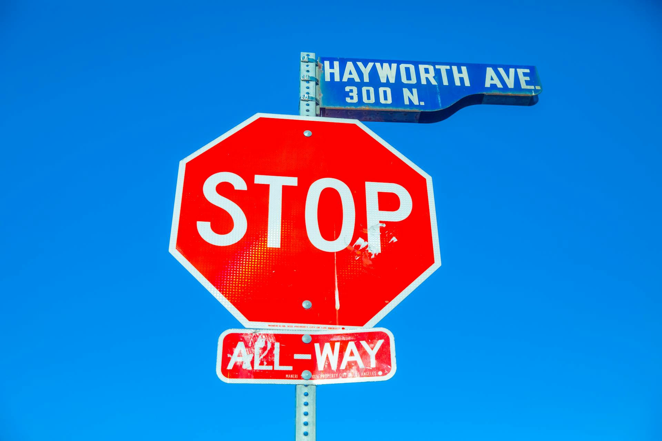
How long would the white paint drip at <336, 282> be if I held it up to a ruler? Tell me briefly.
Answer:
About 0.15 metres, I think.
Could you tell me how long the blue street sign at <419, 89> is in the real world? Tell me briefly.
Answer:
close to 0.80 metres
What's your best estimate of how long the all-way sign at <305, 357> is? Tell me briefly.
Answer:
That's around 0.44 metres.
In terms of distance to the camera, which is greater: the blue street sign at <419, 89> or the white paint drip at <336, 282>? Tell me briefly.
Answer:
The farther one is the blue street sign.
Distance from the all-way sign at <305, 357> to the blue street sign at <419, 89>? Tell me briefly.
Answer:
I'd say 1.10 metres.
